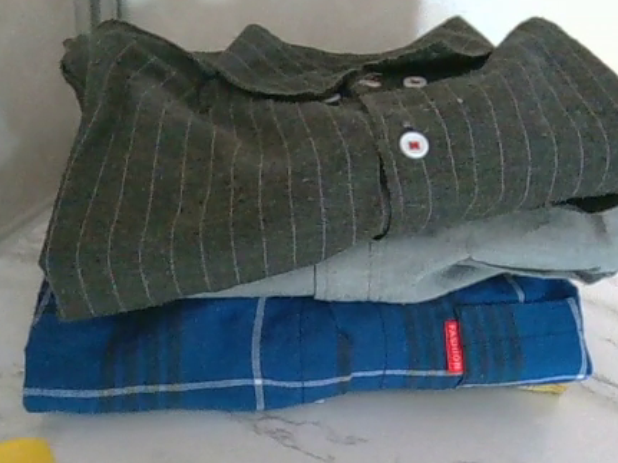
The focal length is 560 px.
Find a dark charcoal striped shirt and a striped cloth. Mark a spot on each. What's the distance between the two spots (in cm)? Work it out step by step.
Dark charcoal striped shirt: at (233, 166), depth ≈ 23.4 cm
Striped cloth: at (271, 353), depth ≈ 25.6 cm
Difference across the image ≈ 8.1 cm
Depth difference = 25.6 - 23.4 = 2.2 cm
Distance = sqrt(difference across the image^2 + depth difference^2) = sqrt(8.1^2 + 2.2^2) = 8.4 cm
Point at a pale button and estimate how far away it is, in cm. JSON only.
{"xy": [415, 145], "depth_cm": 21.8}
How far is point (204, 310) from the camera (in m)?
0.259
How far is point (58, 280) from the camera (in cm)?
21.2
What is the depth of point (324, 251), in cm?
22.7
